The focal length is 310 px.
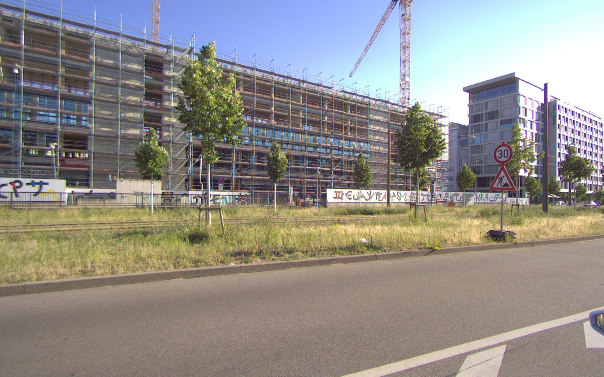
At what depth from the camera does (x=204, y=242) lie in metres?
8.24

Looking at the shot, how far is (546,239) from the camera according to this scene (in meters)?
9.73

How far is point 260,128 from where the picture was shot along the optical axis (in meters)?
48.9

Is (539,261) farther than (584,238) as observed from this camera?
No

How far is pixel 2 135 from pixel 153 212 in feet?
88.7

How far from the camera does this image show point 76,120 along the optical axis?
36224 mm

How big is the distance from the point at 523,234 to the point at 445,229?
228 centimetres

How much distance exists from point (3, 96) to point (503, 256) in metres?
44.3

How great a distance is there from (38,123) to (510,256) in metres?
44.7

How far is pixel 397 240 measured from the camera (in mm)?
8570

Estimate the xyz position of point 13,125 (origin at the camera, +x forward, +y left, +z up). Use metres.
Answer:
(32.63, 30.59, 6.60)

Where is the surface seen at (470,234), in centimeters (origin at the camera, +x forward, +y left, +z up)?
(948, -509, -128)

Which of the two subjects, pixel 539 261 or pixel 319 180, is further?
pixel 319 180

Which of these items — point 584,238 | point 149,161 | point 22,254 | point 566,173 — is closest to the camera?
point 22,254

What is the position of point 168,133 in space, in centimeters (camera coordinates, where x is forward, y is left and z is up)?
(4183, 1831, 741)

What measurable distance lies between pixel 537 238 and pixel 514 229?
1.68m

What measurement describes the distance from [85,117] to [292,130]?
2868 cm

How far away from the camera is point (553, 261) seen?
6864 millimetres

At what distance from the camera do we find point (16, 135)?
110 ft

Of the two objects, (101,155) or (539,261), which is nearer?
(539,261)

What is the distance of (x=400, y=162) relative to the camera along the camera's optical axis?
48.6 feet

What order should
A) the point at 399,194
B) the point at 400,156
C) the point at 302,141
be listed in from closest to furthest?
the point at 400,156 < the point at 302,141 < the point at 399,194

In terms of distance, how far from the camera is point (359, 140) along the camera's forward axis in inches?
2380
